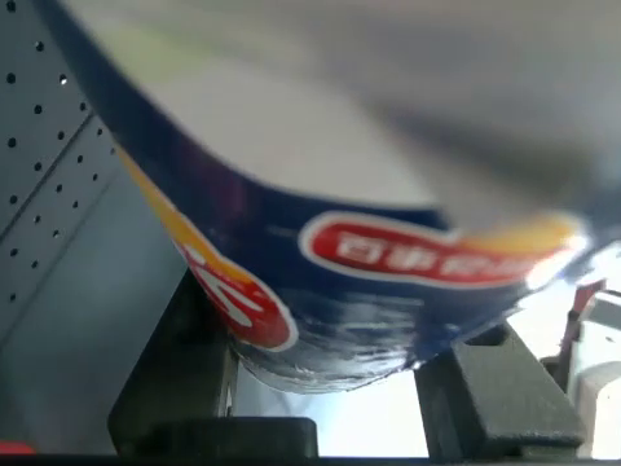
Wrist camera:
**Question:** Let me know the depth of the spot at pixel (14, 223). Give it in millimetres.
**Answer:** 235 mm

**Question:** Give the range difference of the spot at pixel (84, 192) relative to the spot at pixel (58, 97). Give it in millimetres.
**Answer:** 41 mm

**Question:** Between the spot at pixel (108, 167) and the spot at pixel (21, 170), which is at greater depth?
**Answer:** The spot at pixel (108, 167)

**Question:** Compute the depth of the spot at pixel (93, 267) in camera coordinates. Give it in millimetres.
**Answer:** 261 mm

**Question:** What is the depth value of the spot at pixel (410, 447)? Give it in millimetres.
**Answer:** 245 mm

**Question:** how far the spot at pixel (93, 267) from the spot at pixel (14, 223)
Give it in millimetres.
**Answer:** 51 mm

